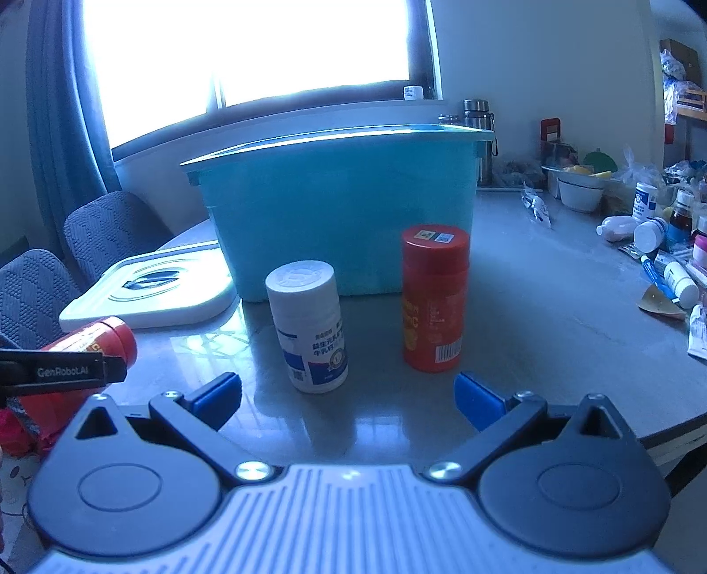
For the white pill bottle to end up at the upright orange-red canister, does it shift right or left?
right

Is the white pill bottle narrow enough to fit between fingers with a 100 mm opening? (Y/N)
Y.

